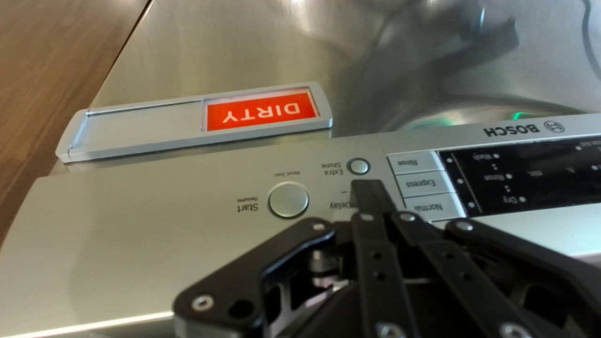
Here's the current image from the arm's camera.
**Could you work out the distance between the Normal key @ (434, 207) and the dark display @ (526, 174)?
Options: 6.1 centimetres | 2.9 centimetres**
6.1 centimetres

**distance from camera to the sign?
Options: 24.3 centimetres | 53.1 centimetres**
24.3 centimetres

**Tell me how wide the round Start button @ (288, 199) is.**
2.1 centimetres

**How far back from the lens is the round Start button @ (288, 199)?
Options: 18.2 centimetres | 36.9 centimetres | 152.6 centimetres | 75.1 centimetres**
18.2 centimetres

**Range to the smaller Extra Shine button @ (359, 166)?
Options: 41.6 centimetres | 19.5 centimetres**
19.5 centimetres

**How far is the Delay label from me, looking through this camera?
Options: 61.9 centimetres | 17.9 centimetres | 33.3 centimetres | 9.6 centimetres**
17.9 centimetres

